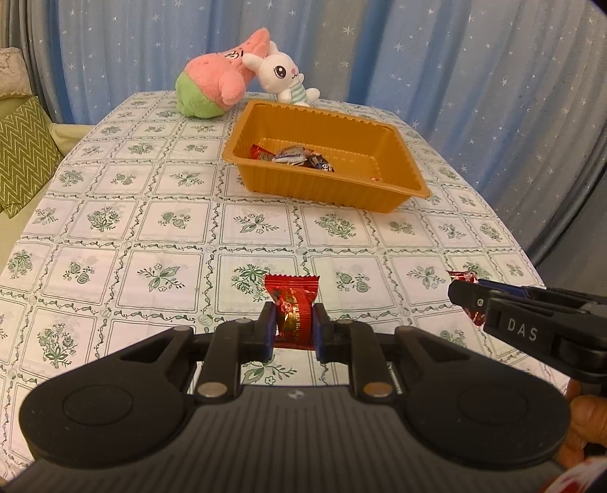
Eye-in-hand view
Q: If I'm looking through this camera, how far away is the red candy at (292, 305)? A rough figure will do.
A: Somewhere near 15 cm.
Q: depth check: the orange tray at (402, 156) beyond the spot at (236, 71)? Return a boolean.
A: false
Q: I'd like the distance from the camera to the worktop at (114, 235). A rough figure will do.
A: Maybe 28 cm.
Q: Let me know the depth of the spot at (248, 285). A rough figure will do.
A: 28 cm from the camera.
